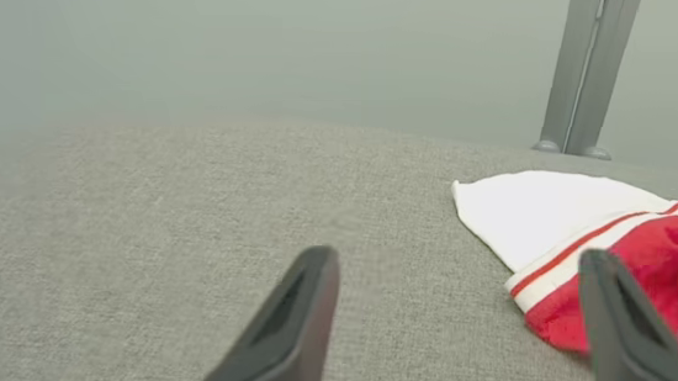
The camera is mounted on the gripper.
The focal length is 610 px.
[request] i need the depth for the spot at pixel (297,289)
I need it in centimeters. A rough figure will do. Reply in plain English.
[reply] 10cm or so.
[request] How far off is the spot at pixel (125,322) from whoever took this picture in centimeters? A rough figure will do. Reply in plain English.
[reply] The camera is 26cm from the spot at pixel (125,322).
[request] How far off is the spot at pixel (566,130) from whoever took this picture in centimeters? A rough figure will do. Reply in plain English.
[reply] Maybe 72cm.
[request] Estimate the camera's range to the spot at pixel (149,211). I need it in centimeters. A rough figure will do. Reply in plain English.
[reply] Estimated at 33cm.
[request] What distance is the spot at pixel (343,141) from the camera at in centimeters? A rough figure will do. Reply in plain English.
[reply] Around 43cm.
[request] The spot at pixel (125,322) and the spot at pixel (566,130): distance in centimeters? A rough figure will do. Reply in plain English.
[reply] About 60cm apart.
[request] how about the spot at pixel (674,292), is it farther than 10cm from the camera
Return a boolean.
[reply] true
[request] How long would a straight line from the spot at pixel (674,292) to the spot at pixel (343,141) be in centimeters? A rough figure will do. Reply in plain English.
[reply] Approximately 24cm.
